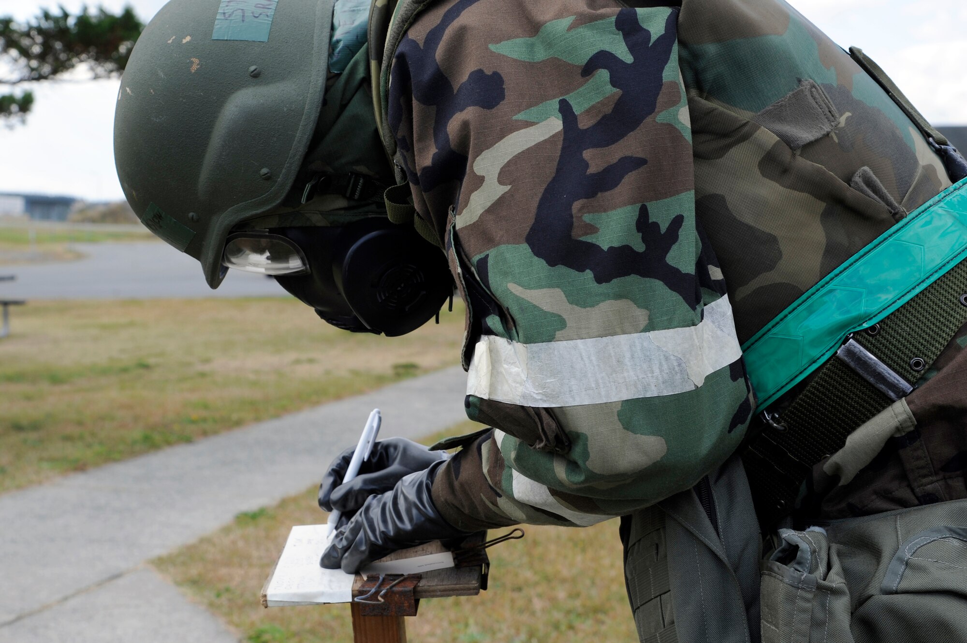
To pick up the white pen at [358, 461], how wide is it across? Answer: About 0.010 meters.
Would the black binder clip at [480, 553] go between two walls 0.063 meters apart? (yes/no) Answer: Yes.
From the camera, how far is the black rubber glove at [390, 524]? Answer: About 1.058 meters.
depth of the white notepad at [335, 582] Answer: About 1.075 meters.
Estimate the true distance between the gas mask lens at [264, 254] and the white notepad at [335, 582]. Answer: About 0.289 meters.
